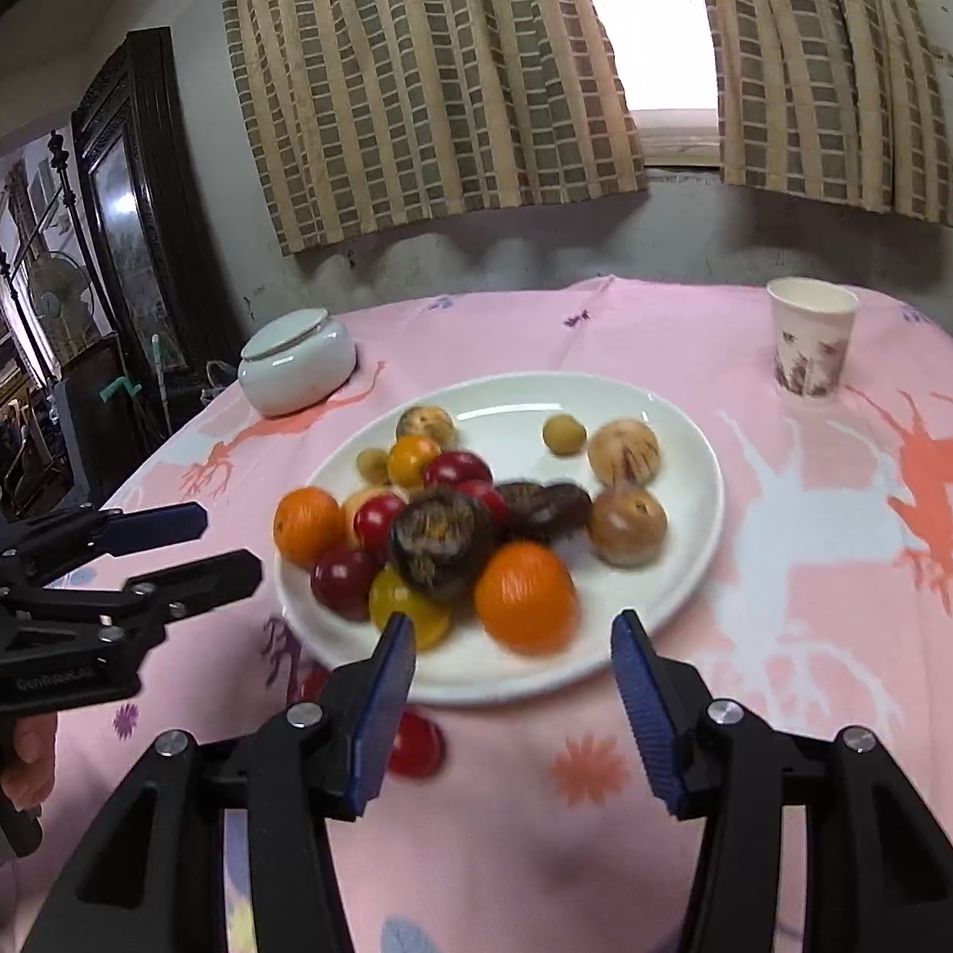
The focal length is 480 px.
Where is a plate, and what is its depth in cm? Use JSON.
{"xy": [498, 411], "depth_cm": 34.8}
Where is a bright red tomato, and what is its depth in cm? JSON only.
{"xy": [378, 512], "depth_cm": 23.1}
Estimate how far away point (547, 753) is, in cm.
17.7
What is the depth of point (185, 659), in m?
0.244
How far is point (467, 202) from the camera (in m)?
0.818
